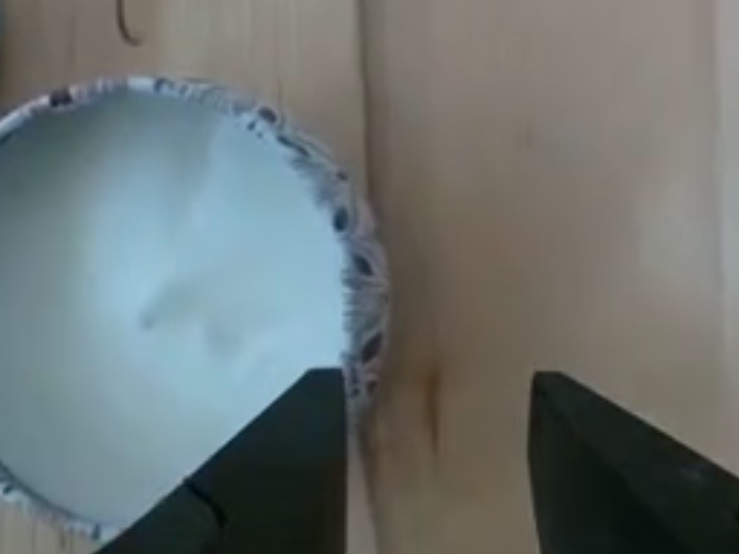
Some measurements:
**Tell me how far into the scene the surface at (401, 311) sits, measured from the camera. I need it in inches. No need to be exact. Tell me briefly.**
From where the picture was taken, the surface at (401, 311) is about 5in away.

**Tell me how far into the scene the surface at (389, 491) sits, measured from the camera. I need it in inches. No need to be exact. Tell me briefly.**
From where the picture was taken, the surface at (389, 491) is about 5in away.

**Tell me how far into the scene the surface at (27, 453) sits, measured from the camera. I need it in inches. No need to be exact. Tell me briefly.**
From where the picture was taken, the surface at (27, 453) is about 4in away.

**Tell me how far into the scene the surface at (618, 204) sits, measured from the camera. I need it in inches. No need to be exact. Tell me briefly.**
From where the picture was taken, the surface at (618, 204) is about 5in away.

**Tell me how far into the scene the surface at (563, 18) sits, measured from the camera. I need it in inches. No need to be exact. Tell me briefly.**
From where the picture was taken, the surface at (563, 18) is about 5in away.

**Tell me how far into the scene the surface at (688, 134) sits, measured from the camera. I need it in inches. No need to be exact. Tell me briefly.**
From where the picture was taken, the surface at (688, 134) is about 5in away.

